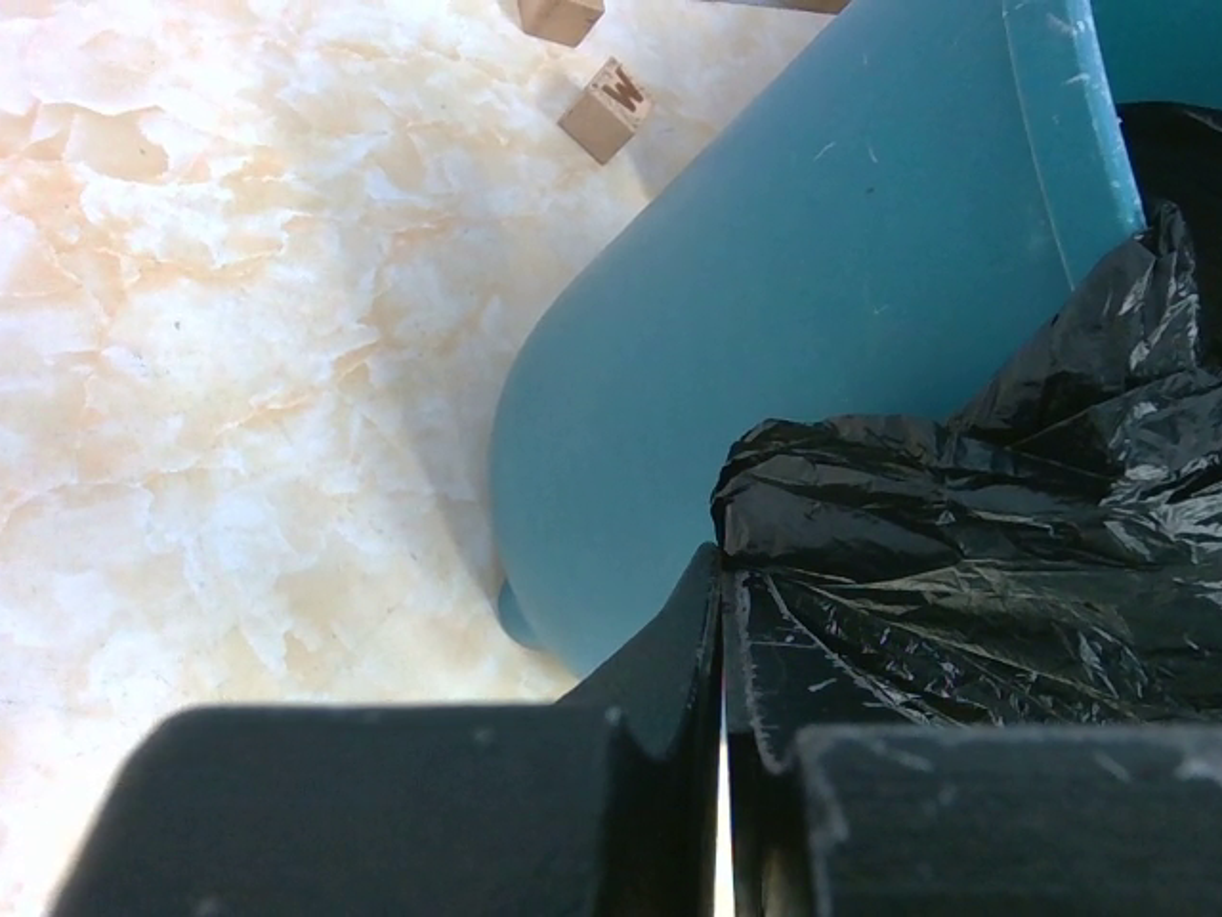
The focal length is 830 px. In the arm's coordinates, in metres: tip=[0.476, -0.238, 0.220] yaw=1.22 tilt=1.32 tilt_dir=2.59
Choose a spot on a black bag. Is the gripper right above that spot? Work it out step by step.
Black bag: at (1085, 554)
Going straight down, the gripper lands at: (725, 565)
Offset right in the picture ≈ 0.021 m
Offset up in the picture ≈ -0.007 m
Picture right, in the arm's axes = (cos(yaw), sin(yaw)) = (cos(1.22), sin(1.22)) = (0.344, 0.939)
Picture up, in the arm's axes = (-sin(yaw), cos(yaw)) = (-0.939, 0.344)
Move = offset right · picture right + offset up · picture up = 0.021 · (0.344, 0.939) + (-0.007) · (-0.939, 0.344) = (0.014, 0.017) m
New position = tip + move = (0.476, -0.238) + (0.014, 0.017) = (0.490, -0.221) m
Distance to move = √(0.014² + 0.017²) = 0.022 m
Lined up (within 0.02 m)? 0.022 ≥ 0.02, so no
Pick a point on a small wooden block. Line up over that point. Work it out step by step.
Small wooden block: at (602, 123)
Going straight down, the gripper lands at: (725, 565)
Offset right in the picture ≈ 0.049 m (as if seen from straight overhead; perspective puts the point's pixel left of the landing spot)
Offset up in the picture ≈ 0.257 m
Picture right, in the arm's axes = (cos(yaw), sin(yaw)) = (cos(1.22), sin(1.22)) = (0.344, 0.939)
Picture up, in the arm's axes = (-sin(yaw), cos(yaw)) = (-0.939, 0.344)
Move = offset right · picture right + offset up · picture up = 0.049 · (0.344, 0.939) + 0.257 · (-0.939, 0.344) = (-0.224, 0.134) m
New position = tip + move = (0.476, -0.238) + (-0.224, 0.134) = (0.252, -0.104) m
Distance to move = √((-0.224)² + 0.134²) = 0.261 m
Already lined up (within 0.02 m)? 0.261 ≥ 0.02, so no
